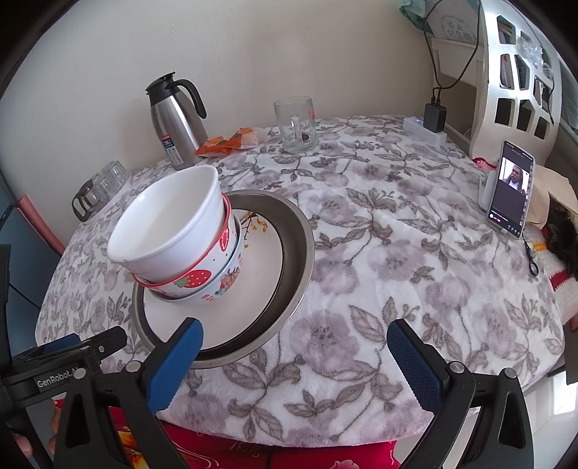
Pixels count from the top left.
what is distance of point (364, 78) to the camera
45.9 cm

Kindly provide the distance between the plain white bowl at (170, 224) and the steel basin at (296, 231).
13.4 cm

Tell me the distance from the viewpoint to point (302, 113).
37.1 cm

how far away is the steel thermos jug at (173, 126) from the camera in this shot
43.1 cm

